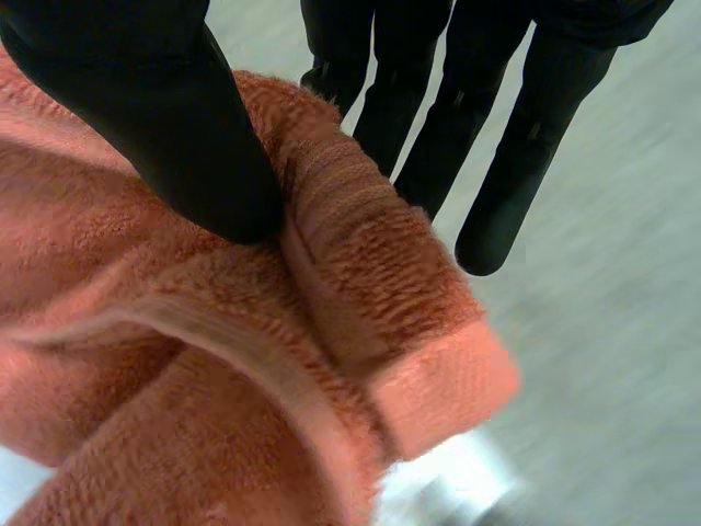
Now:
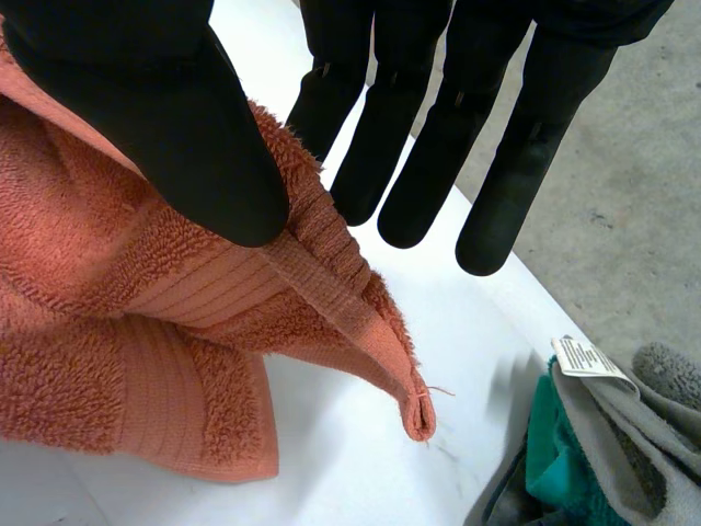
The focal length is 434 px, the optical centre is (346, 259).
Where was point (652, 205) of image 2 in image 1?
[559, 330]
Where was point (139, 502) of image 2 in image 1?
out of view
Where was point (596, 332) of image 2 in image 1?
[518, 459]
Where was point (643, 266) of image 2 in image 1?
[557, 392]
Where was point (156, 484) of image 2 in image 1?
out of view
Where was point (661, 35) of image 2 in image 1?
[551, 175]
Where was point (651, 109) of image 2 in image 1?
[549, 239]
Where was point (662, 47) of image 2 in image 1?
[553, 185]
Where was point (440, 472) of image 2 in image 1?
out of view
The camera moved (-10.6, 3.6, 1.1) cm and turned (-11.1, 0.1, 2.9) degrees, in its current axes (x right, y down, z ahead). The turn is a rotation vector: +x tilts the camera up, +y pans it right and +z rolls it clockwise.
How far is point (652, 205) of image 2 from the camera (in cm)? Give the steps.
In image 1: (559, 330)
Lens distortion: small
Corrected for the turn = (559, 330) rotated by (11.1, -0.1, -2.9) degrees = (557, 235)
Shift in x = 557 - 652 = -95 px
Pixels from centre = 557 - 346 = 211 px
Depth = (focal length × move right - pixels from centre × move ahead) / shift = (434 × (-10.6) - 211 × 1.1) / (-95) = (-4600.4 - 232.1) / (-95) = -4832.5 / (-95) = 50.9 cm
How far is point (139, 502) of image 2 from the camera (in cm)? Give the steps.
In image 1: out of view, so can't triangulate
Depth by eye ≈ 14.9 cm
